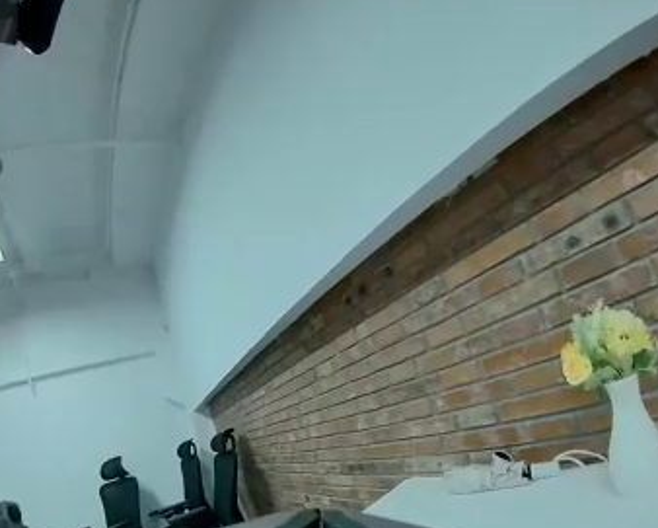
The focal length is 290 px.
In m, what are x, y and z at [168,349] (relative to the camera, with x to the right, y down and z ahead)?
(-1.617, 0.776, 2.643)

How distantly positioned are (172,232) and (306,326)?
5.447ft

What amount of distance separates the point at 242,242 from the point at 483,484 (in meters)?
1.21

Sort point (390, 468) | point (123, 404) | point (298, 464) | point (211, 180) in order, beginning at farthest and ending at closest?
point (123, 404) > point (211, 180) > point (298, 464) > point (390, 468)

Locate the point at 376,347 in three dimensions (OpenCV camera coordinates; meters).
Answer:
(0.150, 0.255, 0.883)

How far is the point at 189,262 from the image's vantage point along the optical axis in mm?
1920

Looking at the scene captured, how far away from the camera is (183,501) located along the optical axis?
1.83m

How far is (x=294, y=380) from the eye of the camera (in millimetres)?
1246

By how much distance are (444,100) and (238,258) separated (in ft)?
3.33

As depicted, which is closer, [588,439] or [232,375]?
[588,439]

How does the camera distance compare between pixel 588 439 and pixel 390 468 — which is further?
pixel 390 468

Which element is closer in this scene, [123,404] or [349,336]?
[349,336]

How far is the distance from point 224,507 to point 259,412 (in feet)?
2.50

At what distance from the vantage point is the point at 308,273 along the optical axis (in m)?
0.92

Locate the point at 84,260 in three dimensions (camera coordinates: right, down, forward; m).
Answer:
(-2.422, -0.195, 2.539)

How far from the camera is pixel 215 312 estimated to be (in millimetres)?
1600

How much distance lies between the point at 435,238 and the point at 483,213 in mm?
137

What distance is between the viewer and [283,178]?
40.31 inches

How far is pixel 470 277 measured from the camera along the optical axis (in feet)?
2.20

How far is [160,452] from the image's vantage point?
2047 mm

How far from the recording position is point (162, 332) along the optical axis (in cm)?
271.0

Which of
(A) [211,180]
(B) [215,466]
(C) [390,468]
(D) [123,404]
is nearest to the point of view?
(C) [390,468]

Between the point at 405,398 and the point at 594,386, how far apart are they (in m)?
0.54
